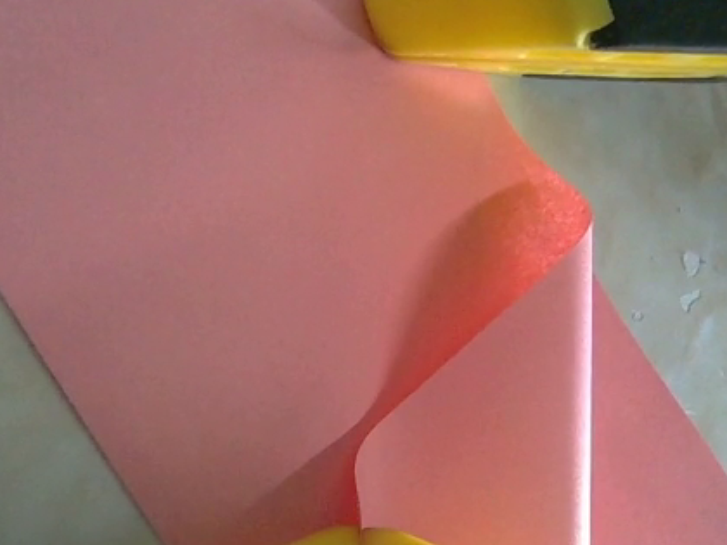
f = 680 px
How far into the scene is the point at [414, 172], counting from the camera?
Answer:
Maybe 4.7 in.
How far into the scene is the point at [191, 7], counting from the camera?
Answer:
Maybe 3.9 in.
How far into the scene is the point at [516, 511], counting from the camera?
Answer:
Maybe 4.3 in.
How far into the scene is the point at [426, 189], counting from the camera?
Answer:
Maybe 4.8 in.
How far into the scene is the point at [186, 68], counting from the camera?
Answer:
Maybe 3.8 in.
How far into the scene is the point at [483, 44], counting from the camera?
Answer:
Maybe 3.8 in.
